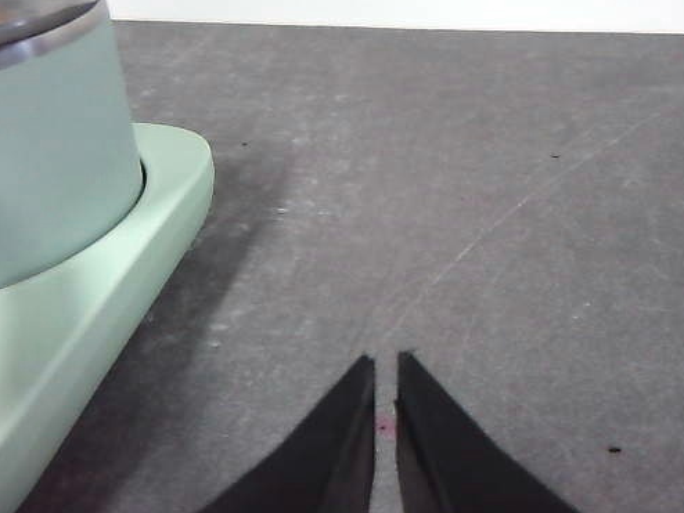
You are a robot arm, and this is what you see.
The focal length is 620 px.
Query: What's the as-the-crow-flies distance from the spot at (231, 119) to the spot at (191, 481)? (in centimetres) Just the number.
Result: 32.3
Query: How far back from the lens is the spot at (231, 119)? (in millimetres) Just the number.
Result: 499
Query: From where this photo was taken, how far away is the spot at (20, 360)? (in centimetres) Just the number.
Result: 21.7
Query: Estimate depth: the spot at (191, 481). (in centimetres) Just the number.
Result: 24.2
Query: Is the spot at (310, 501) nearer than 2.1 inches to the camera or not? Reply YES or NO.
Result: NO
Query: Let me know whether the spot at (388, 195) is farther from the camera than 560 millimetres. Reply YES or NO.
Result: NO
